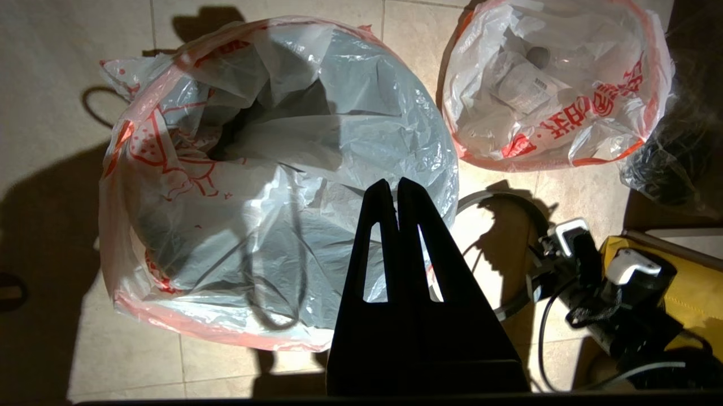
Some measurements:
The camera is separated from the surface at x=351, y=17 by 531 mm.
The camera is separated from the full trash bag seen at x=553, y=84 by 417 mm.
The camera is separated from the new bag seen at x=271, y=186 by 348 mm.
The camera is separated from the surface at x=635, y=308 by 397 mm.
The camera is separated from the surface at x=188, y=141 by 276 mm.
